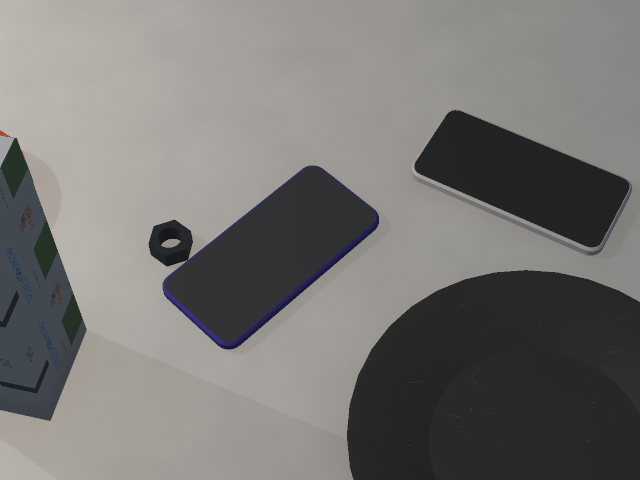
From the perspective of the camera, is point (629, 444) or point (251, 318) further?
point (251, 318)

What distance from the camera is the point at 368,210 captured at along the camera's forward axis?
2.609 feet

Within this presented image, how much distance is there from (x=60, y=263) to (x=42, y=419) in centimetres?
10.5

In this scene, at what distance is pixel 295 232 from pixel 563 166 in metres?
0.19

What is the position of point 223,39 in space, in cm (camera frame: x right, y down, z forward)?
(-7.4, -15.4, 89.6)

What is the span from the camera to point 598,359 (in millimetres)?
732

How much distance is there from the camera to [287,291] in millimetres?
760

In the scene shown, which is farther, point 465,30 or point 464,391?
point 465,30

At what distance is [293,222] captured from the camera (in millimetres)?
791

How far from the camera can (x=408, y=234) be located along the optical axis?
79.4 cm

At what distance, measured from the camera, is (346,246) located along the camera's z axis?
779mm

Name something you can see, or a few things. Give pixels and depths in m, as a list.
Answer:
- phone (522, 181): 0.807 m

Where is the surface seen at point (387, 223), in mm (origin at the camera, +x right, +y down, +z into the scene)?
(46, -11, 799)

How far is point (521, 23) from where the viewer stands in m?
0.90

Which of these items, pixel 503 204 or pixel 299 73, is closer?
pixel 503 204

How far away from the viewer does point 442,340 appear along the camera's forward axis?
735mm

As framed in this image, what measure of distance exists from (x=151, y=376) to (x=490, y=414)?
0.21 metres

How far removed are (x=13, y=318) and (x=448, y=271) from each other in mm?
290
